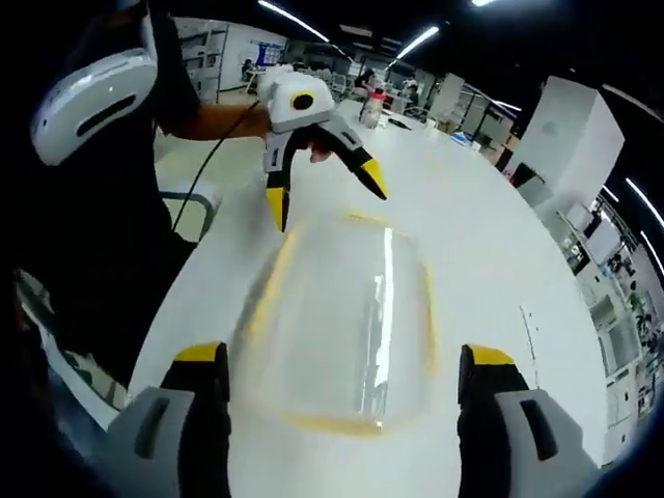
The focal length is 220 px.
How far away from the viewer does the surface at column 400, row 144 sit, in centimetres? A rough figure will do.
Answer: Roughly 77 centimetres.
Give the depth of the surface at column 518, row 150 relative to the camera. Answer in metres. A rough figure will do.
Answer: Roughly 2.28 metres.
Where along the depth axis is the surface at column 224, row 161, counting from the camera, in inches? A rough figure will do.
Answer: Roughly 72 inches.
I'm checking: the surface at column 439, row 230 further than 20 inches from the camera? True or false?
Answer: False.
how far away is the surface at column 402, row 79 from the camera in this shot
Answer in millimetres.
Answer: Roughly 4368 millimetres.
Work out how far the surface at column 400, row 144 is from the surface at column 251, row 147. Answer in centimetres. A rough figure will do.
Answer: Roughly 202 centimetres.
